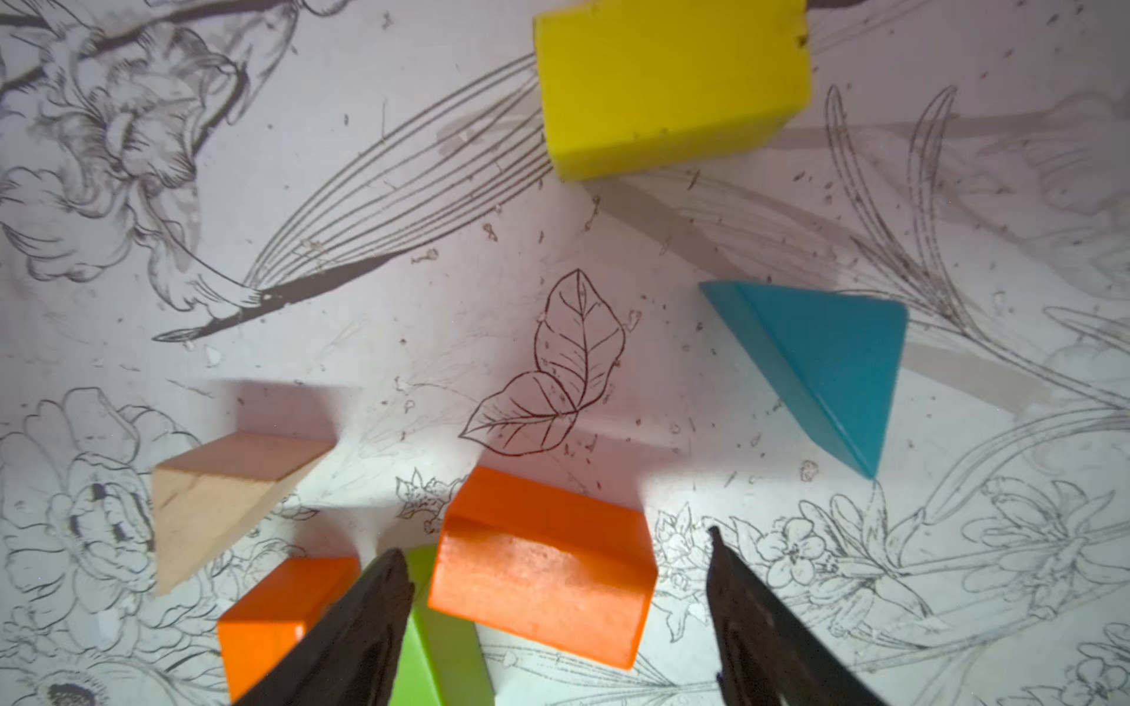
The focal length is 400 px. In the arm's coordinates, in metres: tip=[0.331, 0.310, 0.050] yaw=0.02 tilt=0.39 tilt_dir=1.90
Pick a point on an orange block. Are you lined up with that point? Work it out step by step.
Orange block: at (545, 569)
Going straight down, the gripper lands at: (562, 541)
Offset right in the picture ≈ -0.004 m
Offset up in the picture ≈ -0.007 m
Picture right, in the arm's axes = (cos(yaw), sin(yaw)) = (cos(0.02), sin(0.02)) = (1.000, 0.020)
Picture up, in the arm's axes = (-sin(yaw), cos(yaw)) = (-0.020, 1.000)
Move = offset right × picture right + offset up × picture up = -0.004 × (1.000, 0.020) + (-0.007) × (-0.020, 1.000) = (-0.004, -0.007) m
New position = tip + move = (0.331, 0.310) + (-0.004, -0.007) = (0.327, 0.303) m
Distance to move = √((-0.004)² + (-0.007)²) = 0.008 m
Lined up (within 0.02 m)? 0.008 < 0.02, so yes
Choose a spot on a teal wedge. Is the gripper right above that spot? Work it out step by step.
Teal wedge: at (819, 360)
Going straight down, the gripper lands at: (562, 541)
Offset right in the picture ≈ 0.061 m
Offset up in the picture ≈ 0.048 m
Picture right, in the arm's axes = (cos(yaw), sin(yaw)) = (cos(0.02), sin(0.02)) = (1.000, 0.020)
Picture up, in the arm's axes = (-sin(yaw), cos(yaw)) = (-0.020, 1.000)
Move = offset right × picture right + offset up × picture up = 0.061 × (1.000, 0.020) + 0.048 × (-0.020, 1.000) = (0.060, 0.049) m
New position = tip + move = (0.331, 0.310) + (0.060, 0.049) = (0.391, 0.359) m
Distance to move = √(0.060² + 0.049²) = 0.077 m
Lined up (within 0.02 m)? 0.077 ≥ 0.02, so no
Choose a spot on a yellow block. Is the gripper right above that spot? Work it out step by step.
Yellow block: at (666, 80)
Going straight down, the gripper lands at: (562, 541)
Offset right in the picture ≈ 0.023 m
Offset up in the picture ≈ 0.108 m
Picture right, in the arm's axes = (cos(yaw), sin(yaw)) = (cos(0.02), sin(0.02)) = (1.000, 0.020)
Picture up, in the arm's axes = (-sin(yaw), cos(yaw)) = (-0.020, 1.000)
Move = offset right × picture right + offset up × picture up = 0.023 × (1.000, 0.020) + 0.108 × (-0.020, 1.000) = (0.021, 0.108) m
New position = tip + move = (0.331, 0.310) + (0.021, 0.108) = (0.352, 0.418) m
Distance to move = √(0.021² + 0.108²) = 0.110 m
Lined up (within 0.02 m)? 0.110 ≥ 0.02, so no
